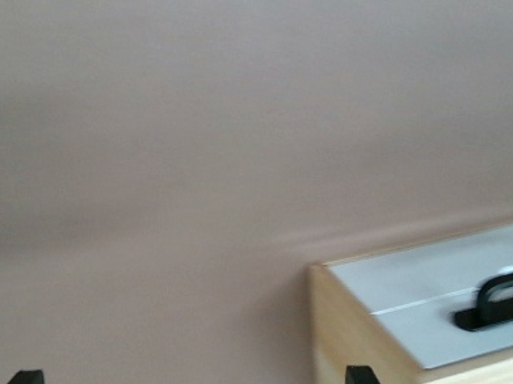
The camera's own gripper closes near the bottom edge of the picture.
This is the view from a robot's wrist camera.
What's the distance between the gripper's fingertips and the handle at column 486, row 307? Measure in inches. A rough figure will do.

Around 14 inches

